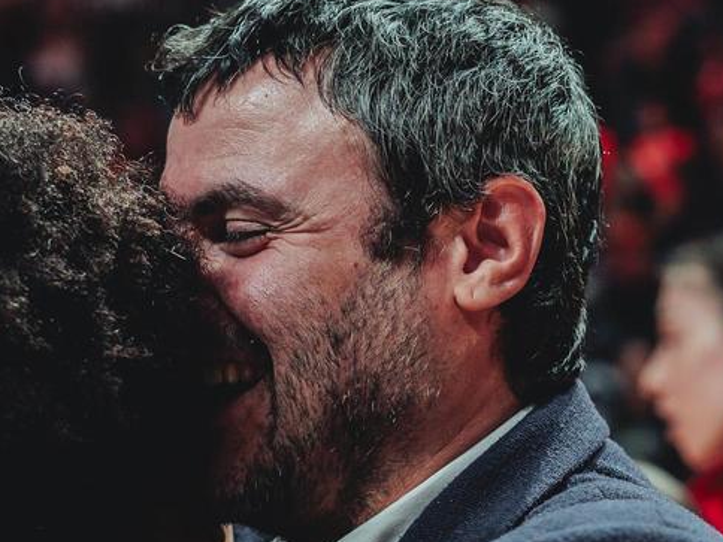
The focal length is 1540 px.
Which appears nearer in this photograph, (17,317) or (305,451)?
(17,317)

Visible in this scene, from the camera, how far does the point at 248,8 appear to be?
156 cm

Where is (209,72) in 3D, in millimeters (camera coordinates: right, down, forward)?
(-150, -197, 1517)

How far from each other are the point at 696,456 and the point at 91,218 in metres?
1.80

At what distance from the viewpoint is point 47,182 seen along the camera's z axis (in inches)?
47.9

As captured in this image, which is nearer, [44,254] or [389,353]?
[44,254]

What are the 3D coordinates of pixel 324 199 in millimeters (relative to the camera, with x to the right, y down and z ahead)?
(-33, -65, 1394)

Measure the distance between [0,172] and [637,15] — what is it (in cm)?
829

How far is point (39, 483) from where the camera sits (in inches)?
46.1

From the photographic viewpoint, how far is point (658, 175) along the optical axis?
24.8 feet

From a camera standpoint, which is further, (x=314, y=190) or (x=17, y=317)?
(x=314, y=190)

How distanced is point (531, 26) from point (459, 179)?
0.22 metres

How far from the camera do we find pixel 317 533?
56.9 inches

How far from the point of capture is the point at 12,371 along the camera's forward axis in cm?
114

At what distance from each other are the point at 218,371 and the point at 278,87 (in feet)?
0.91

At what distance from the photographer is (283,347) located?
1.38m

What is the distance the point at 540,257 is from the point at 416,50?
0.75 feet

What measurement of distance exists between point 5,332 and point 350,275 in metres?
0.36

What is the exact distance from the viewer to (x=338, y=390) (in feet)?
4.52

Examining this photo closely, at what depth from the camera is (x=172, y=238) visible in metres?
1.35

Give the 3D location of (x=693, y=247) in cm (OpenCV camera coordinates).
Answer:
(62, -5, 293)
